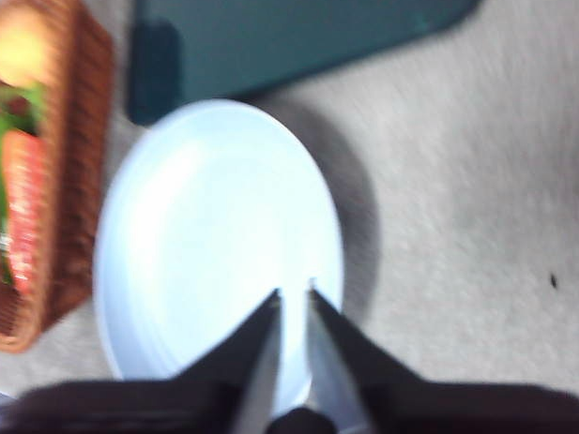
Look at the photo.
Prompt: Which object, the blue plate seen at (222, 237) or the grey table seen at (475, 201), has more distance to the camera?
Response: The blue plate

Prompt: which one closer to camera, the spot at (200, 54) or the spot at (457, 148)?
Response: The spot at (457, 148)

Prompt: From this vantage point, how far off is the spot at (359, 181)?
Response: About 231 mm

